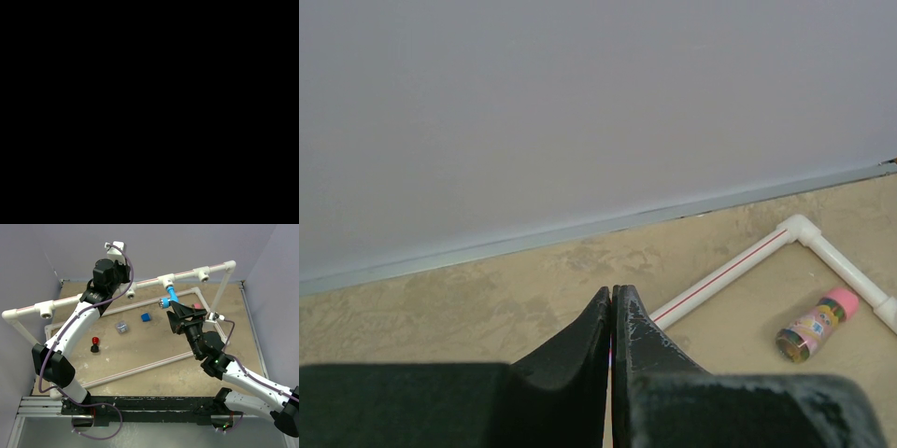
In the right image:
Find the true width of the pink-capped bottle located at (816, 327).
3.6 cm
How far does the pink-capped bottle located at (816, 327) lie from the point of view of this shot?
48.7 cm
